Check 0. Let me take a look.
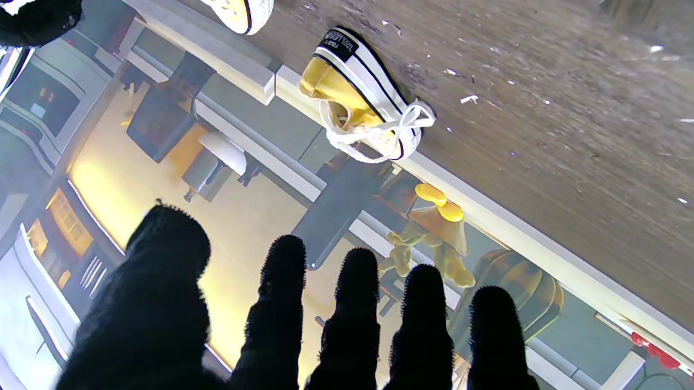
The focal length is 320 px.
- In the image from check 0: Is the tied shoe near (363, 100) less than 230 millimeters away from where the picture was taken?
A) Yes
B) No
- B
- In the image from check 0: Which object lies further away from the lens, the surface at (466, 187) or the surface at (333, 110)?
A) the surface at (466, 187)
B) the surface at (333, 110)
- A
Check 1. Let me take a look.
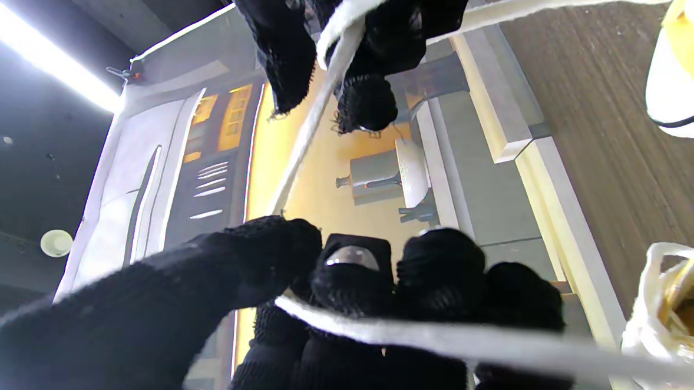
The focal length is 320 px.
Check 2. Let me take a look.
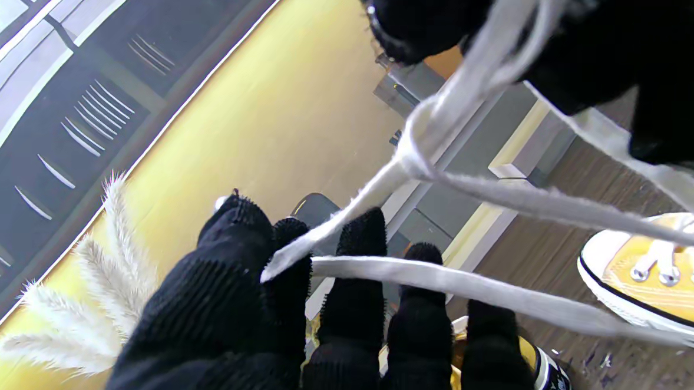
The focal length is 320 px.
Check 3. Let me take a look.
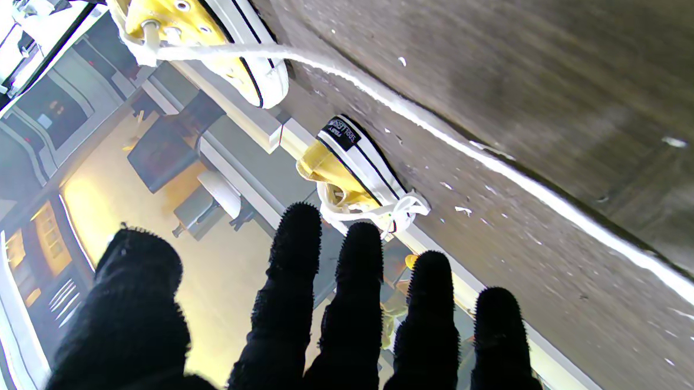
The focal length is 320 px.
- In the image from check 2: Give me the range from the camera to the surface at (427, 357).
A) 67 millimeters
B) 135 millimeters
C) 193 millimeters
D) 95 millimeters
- D
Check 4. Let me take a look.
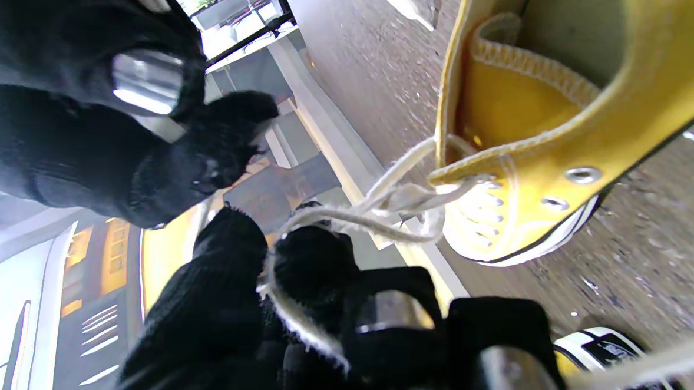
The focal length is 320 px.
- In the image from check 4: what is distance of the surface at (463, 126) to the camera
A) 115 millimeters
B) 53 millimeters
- A
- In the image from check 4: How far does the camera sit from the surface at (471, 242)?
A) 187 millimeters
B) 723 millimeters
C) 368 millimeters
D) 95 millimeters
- A
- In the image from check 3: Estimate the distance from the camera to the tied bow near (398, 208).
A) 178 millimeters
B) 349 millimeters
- B
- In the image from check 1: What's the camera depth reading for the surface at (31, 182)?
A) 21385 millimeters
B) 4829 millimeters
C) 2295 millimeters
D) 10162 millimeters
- C
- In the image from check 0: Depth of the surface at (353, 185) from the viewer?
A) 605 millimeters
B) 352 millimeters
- A
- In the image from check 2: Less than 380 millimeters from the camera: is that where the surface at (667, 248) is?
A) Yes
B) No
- A
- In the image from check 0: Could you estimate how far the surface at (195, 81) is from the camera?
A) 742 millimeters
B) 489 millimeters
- A
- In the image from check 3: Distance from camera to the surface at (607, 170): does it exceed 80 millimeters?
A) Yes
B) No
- A
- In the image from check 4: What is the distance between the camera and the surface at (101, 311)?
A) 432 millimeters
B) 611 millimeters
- B
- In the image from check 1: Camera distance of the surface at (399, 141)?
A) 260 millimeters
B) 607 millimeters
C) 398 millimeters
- B
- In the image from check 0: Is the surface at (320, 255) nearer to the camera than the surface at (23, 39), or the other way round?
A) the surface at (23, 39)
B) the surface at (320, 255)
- A
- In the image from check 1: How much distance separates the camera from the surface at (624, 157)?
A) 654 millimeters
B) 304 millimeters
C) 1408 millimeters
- B
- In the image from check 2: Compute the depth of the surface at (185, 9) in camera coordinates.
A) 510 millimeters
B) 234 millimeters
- A
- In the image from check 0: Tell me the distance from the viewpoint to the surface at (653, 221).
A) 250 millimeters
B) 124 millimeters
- A
